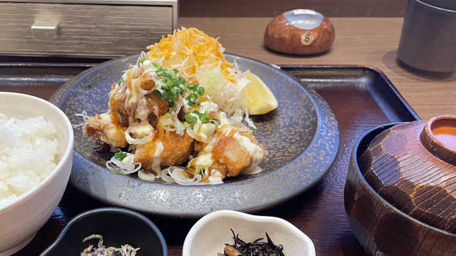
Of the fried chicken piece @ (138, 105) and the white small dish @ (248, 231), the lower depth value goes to the white small dish.
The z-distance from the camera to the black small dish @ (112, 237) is 41.2 centimetres.
